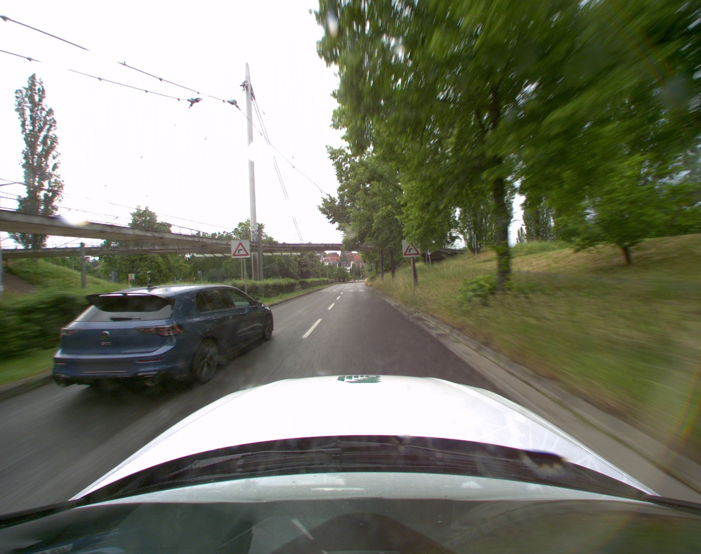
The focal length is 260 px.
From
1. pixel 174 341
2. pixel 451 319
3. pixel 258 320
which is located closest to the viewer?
pixel 174 341

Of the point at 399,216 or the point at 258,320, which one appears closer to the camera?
the point at 258,320

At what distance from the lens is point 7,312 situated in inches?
201

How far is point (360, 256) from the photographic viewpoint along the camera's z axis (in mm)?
42449

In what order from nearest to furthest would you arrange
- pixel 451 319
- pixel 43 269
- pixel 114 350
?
pixel 114 350 → pixel 451 319 → pixel 43 269

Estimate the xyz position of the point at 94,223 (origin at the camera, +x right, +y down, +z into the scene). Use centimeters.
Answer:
(-1309, -259, 1315)

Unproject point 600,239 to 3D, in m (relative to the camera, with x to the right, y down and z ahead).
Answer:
(11.09, -1.59, 11.87)

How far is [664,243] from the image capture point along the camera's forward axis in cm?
1158

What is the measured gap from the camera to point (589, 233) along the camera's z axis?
1152 cm

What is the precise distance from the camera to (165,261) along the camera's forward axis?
49463mm

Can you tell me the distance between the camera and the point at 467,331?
18.4ft

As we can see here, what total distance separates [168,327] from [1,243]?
4304 cm

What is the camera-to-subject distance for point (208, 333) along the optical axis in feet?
12.9

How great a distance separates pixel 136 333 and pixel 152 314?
0.36 metres

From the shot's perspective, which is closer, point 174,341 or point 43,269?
point 174,341

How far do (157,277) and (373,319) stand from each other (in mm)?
53149

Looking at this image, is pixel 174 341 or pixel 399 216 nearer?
pixel 174 341

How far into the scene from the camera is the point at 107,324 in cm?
283

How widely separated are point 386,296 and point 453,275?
174 inches

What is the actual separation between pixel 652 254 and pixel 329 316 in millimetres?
13697

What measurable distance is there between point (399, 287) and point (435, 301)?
7.41m

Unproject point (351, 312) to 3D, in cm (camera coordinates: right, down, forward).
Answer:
(-16, 150, 1077)

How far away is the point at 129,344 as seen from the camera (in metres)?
2.81
